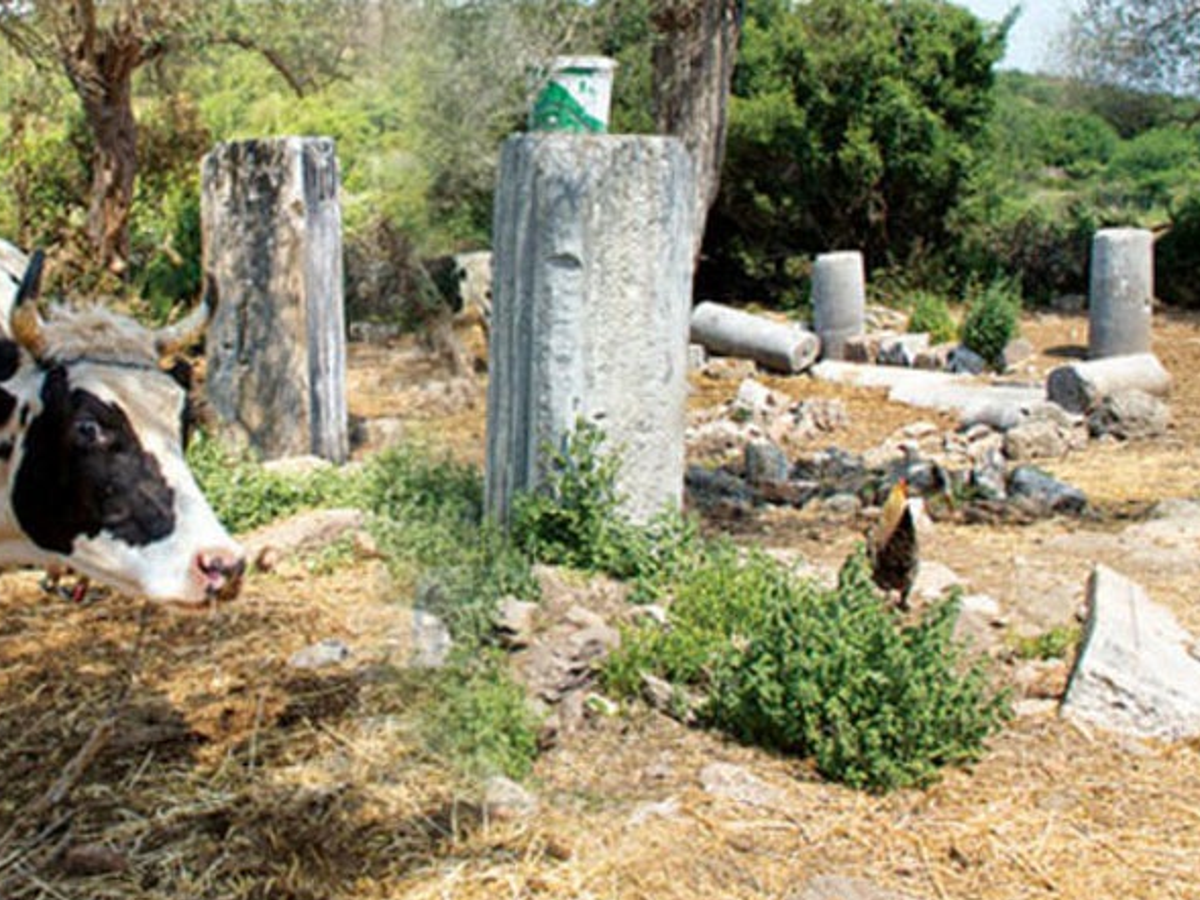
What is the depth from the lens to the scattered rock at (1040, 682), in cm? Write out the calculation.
Opposite edges: (1011, 679), (1068, 679)
Real span across the view ≈ 21.7 cm
Span in pixels = 1068 - 1011 = 57 px
Focal length ≈ 1500 px
Distance from the camera = focal length · real span / span in pixels = 1500 · 21.7 / 57 = 571.1 cm
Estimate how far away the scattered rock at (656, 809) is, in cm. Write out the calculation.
Opposite edges: (626, 817), (681, 804)
Real span across the view ≈ 17.7 cm
Span in pixels = √((681 - 626)² + (817 - 804)²) = 57 px
Distance from the camera = focal length · real span / span in pixels = 1500 · 17.7 / 57 = 465.8 cm
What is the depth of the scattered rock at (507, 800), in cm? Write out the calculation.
Opposite edges: (481, 799), (538, 800)
Real span across the view ≈ 17.9 cm
Span in pixels = √((538 - 481)² + (800 - 799)²) = 57 px
Distance from the camera = focal length · real span / span in pixels = 1500 · 17.9 / 57 = 471.1 cm
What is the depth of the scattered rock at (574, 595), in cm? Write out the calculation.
Opposite edges: (539, 591), (627, 596)
Real span across the view ≈ 36.8 cm
Span in pixels = √((627 - 539)² + (596 - 591)²) = 88 px
Distance from the camera = focal length · real span / span in pixels = 1500 · 36.8 / 88 = 627.3 cm
